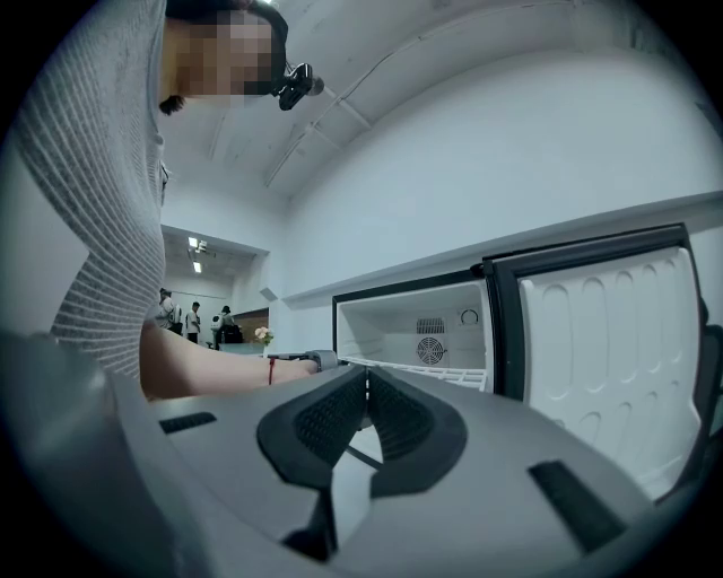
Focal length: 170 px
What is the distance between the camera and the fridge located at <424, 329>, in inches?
approx. 20.3 in
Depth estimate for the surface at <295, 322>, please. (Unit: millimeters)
approx. 2049 mm
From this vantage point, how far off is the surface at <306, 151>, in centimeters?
approx. 179.6 cm
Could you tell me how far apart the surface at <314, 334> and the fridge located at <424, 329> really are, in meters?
approx. 1.448 m
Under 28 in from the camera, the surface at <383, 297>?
yes
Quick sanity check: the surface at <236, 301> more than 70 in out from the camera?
yes
